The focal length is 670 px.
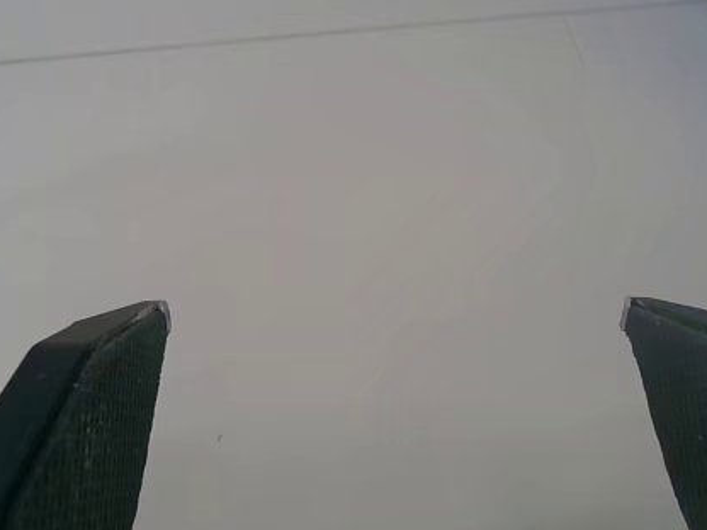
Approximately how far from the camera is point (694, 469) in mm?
83

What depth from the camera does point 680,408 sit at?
8.6 centimetres

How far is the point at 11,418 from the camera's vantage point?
66mm

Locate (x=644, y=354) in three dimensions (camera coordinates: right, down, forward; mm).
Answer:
(43, 13, 98)

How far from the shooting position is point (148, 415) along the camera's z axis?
0.306 feet

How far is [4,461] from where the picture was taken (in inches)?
2.39

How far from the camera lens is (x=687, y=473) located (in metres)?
0.09

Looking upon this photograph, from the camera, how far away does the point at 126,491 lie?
0.08 meters

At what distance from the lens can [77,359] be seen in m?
0.07

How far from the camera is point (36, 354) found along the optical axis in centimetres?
7.6

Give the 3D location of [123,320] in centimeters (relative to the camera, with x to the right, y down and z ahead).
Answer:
(-3.1, 0.7, 8.9)

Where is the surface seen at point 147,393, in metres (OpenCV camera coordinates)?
(-0.029, 0.018, 0.094)
